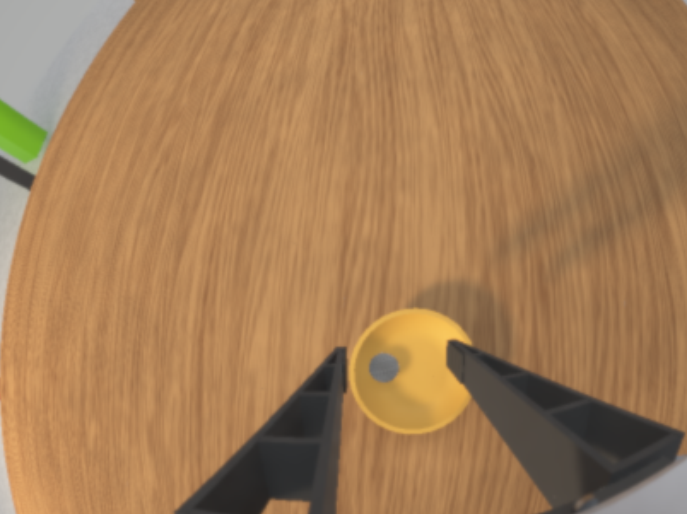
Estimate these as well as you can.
What's the camera's distance to the point at (88,427)? Along the camera's viewing axis, the point at (88,427) is 0.250 m out.
What's the camera's distance to the coin located at (383,367)? Along the camera's viewing axis, the coin located at (383,367) is 0.199 m out.
What's the camera's distance to the bowl located at (417,376)? Along the camera's viewing axis, the bowl located at (417,376) is 0.196 m out.
What's the camera's distance to the point at (137,53)? Along the camera's viewing axis, the point at (137,53) is 0.414 m out.
What's the camera's distance to the point at (575,198)? Along the camera's viewing axis, the point at (575,198) is 0.202 m out.
What's the camera's distance to the point at (549,81)? Along the camera's viewing axis, the point at (549,81) is 0.231 m out.
